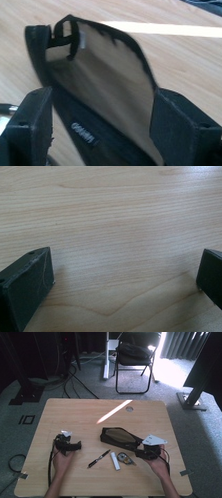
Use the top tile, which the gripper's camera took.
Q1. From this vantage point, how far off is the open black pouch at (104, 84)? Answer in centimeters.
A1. Around 27.8 cm.

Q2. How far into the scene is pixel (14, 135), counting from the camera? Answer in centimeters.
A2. Around 6.6 cm.

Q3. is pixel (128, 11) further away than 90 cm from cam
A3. No.

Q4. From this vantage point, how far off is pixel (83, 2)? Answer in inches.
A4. Around 16.7 in.

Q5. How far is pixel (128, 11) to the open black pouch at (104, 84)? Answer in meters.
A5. Around 0.195 m.

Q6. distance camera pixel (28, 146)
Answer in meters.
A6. Around 0.067 m.

